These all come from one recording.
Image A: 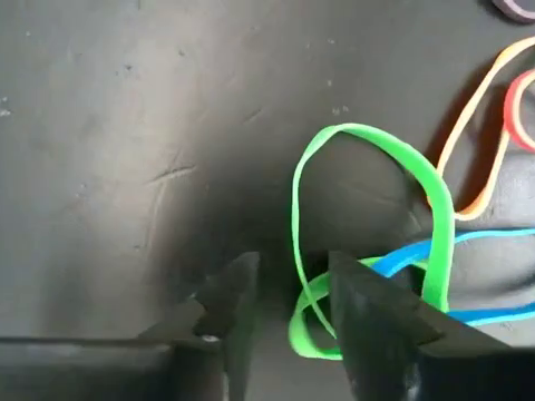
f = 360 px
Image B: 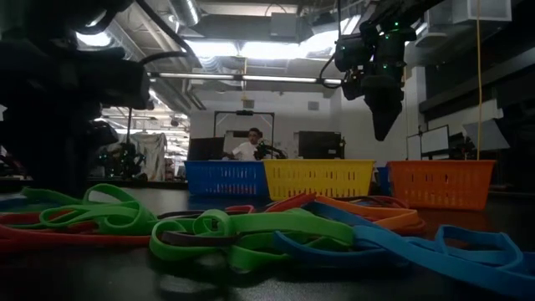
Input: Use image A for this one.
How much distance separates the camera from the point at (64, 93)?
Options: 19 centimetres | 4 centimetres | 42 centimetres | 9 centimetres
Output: 9 centimetres
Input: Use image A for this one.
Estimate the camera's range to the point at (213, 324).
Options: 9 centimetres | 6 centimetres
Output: 6 centimetres
